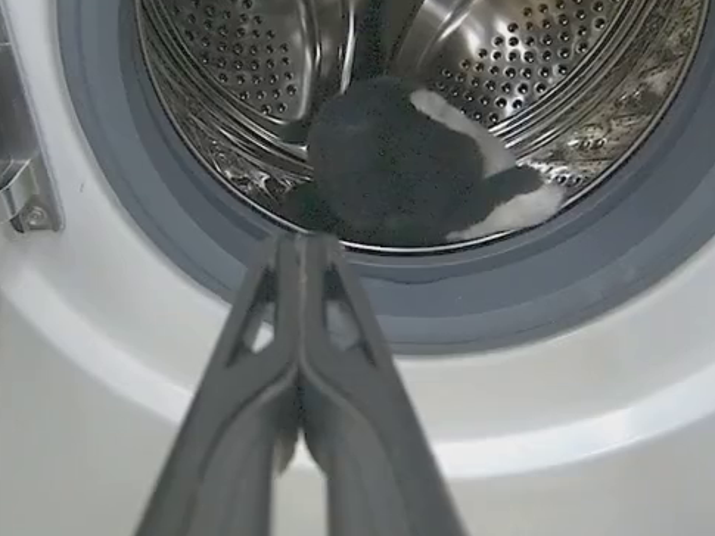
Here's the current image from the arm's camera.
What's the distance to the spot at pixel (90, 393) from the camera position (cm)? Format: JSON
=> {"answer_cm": 41.2}
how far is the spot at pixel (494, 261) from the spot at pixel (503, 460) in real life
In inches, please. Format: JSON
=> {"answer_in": 4.7}
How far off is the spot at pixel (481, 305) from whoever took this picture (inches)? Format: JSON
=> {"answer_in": 16.1}
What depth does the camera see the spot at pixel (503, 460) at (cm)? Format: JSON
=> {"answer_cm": 44.4}
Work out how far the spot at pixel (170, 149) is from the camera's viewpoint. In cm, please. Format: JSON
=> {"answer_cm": 41.1}
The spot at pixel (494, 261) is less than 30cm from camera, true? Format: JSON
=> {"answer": false}
